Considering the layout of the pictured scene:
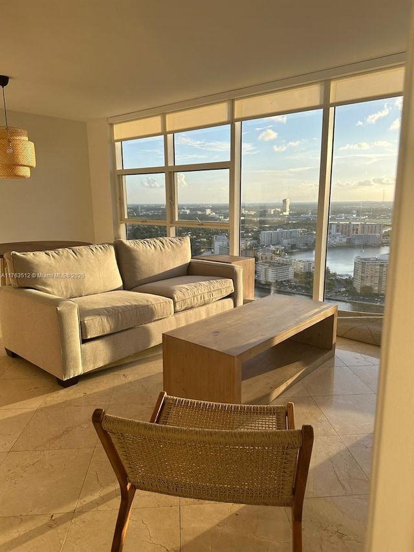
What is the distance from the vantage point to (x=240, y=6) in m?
2.44

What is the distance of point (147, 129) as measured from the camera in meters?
5.49

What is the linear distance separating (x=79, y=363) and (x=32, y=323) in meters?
0.44

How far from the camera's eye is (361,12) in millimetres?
2518

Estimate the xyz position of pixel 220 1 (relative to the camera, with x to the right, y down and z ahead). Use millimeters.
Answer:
(84, -1663, 2383)

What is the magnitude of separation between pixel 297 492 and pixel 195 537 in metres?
0.61

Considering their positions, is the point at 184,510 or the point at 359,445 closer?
the point at 184,510

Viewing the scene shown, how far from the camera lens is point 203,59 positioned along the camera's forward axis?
3.38 metres

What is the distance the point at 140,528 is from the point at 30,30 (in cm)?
314

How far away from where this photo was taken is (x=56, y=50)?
10.4 feet

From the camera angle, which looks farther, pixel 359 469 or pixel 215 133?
pixel 215 133

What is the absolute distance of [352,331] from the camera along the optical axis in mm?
3615

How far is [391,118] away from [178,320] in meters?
2.57

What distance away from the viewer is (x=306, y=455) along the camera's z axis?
0.99 m

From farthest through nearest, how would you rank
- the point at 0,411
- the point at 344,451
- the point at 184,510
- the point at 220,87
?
the point at 220,87, the point at 0,411, the point at 344,451, the point at 184,510

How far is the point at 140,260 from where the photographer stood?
3688mm

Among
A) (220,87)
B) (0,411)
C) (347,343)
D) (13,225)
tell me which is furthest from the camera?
(13,225)

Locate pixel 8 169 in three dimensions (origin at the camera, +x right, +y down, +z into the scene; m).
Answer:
(-1.92, -1.02, 3.79)

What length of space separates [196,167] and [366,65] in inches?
88.0

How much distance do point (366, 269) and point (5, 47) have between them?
3618mm

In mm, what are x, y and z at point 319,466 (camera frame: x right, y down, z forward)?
(528, 898, 1850)

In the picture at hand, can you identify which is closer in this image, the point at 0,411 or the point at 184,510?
the point at 184,510

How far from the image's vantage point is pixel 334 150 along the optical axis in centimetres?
385
